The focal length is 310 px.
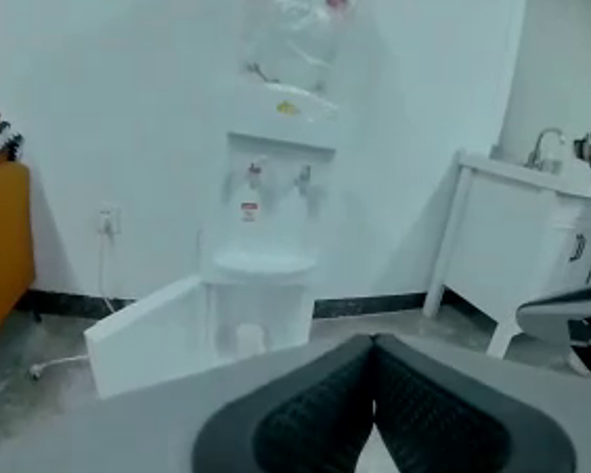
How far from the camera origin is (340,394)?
0.092 m

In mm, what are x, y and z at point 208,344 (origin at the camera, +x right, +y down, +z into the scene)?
(-233, 287, 853)

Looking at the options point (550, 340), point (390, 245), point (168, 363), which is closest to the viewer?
point (550, 340)

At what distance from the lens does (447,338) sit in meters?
1.303

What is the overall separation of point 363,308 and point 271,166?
3.022ft

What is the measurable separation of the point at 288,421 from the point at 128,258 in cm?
113.1

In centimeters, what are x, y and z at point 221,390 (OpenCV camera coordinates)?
(-2.1, 4.2, 8.5)

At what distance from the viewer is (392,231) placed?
128.4 cm

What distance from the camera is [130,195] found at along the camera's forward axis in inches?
38.81

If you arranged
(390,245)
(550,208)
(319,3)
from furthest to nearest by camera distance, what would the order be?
(390,245) > (550,208) > (319,3)

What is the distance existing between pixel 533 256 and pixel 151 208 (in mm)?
1323

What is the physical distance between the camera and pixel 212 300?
2.681ft

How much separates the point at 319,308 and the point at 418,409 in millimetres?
1283

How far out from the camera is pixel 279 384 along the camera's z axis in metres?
0.083

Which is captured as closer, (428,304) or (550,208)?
(550,208)

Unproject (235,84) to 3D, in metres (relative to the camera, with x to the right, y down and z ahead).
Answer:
(-0.131, -0.302, 0.603)

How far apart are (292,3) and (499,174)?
982mm

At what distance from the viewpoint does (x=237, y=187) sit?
71.4cm

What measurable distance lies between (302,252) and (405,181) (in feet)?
2.095

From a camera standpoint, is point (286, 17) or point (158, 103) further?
point (158, 103)

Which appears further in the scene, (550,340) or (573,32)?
(573,32)

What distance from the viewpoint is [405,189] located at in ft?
4.010

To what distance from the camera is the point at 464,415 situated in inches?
2.58
